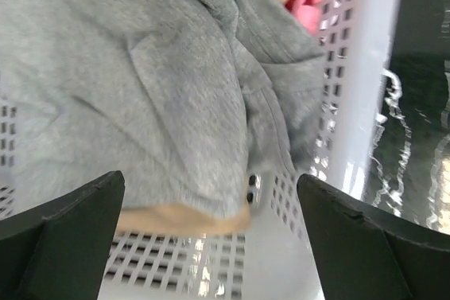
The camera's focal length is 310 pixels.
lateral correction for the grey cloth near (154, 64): left
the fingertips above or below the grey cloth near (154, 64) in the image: below
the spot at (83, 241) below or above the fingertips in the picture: below
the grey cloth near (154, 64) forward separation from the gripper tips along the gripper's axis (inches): 3.0
